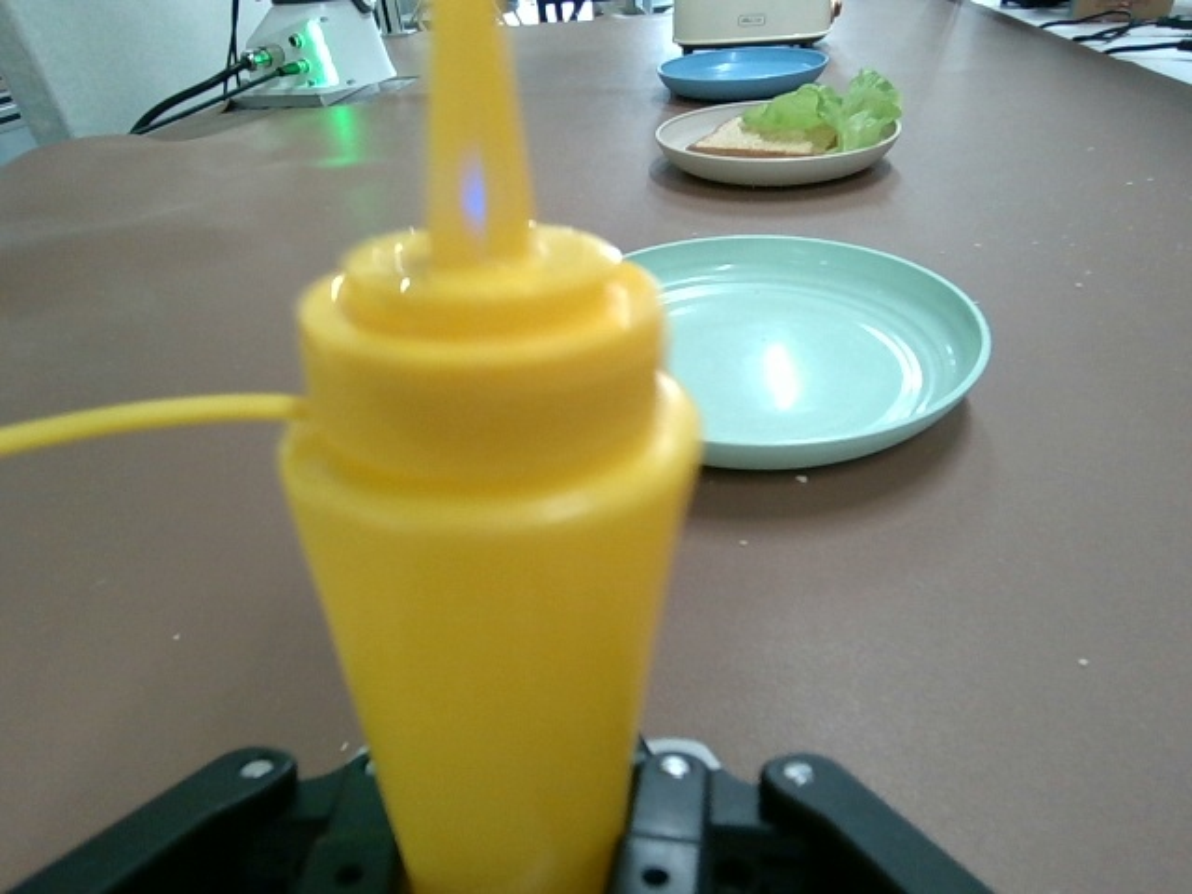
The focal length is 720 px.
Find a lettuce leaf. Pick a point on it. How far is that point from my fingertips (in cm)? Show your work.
Where the fingertips would meet: pixel (552, 712), depth ~ 16.4 cm
Lettuce leaf: pixel (839, 121), depth ~ 55.3 cm
Forward = object depth - fingertip depth = 55.3 - 16.4 = 38.9 cm
Right of the fingertips ~ 19.5 cm
Down from the fingertips ~ -31.3 cm
Straight-line distance = sqrt(forward**2 + right**2 + down**2) = sqrt(38.9**2 + 19.5**2 + (-31.3)**2) = 53.6 cm
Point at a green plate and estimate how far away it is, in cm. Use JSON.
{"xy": [816, 352], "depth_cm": 33.9}
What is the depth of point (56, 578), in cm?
26.3
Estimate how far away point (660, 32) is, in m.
1.252
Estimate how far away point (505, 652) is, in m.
0.063
